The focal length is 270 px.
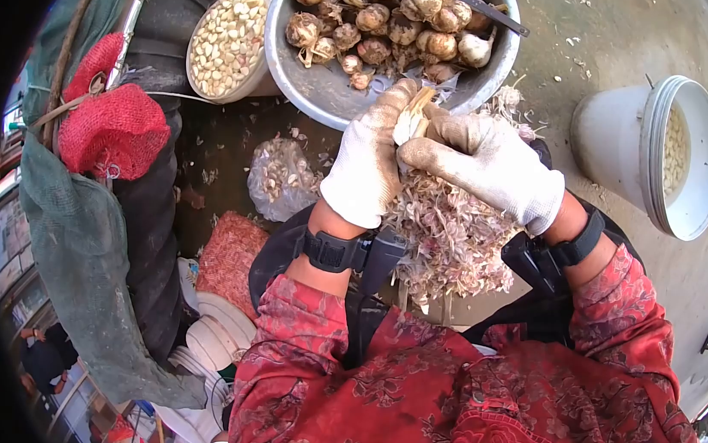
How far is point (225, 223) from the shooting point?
0.762 metres

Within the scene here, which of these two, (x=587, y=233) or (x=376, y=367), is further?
(x=376, y=367)

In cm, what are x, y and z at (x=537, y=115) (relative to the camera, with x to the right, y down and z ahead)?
(47.2, -28.8, 53.0)

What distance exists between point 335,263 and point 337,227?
1.36 inches

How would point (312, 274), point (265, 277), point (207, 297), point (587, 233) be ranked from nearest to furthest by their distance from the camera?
point (587, 233) → point (312, 274) → point (265, 277) → point (207, 297)

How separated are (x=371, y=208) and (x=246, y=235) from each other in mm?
606

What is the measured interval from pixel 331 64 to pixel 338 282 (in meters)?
0.320

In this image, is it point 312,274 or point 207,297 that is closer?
point 312,274

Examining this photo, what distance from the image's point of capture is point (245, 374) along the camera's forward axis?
0.235 metres

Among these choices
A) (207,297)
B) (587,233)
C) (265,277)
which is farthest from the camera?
(207,297)

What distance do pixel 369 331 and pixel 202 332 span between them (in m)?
0.563

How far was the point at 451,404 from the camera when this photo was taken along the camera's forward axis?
188mm

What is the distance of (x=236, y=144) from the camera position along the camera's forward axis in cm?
77.4

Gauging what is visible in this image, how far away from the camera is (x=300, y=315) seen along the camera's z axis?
0.253 metres

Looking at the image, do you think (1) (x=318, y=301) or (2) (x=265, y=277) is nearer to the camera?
(1) (x=318, y=301)

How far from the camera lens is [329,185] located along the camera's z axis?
221mm

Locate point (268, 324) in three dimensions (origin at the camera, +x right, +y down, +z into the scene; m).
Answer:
(-0.093, 0.107, 0.255)

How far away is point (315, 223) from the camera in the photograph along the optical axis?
24.2 cm

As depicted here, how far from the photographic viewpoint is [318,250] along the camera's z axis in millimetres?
240

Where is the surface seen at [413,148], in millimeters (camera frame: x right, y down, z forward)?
(43, -54, 186)

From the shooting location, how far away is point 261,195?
75.9cm

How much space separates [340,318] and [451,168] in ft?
0.615

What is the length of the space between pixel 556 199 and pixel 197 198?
41.08 inches
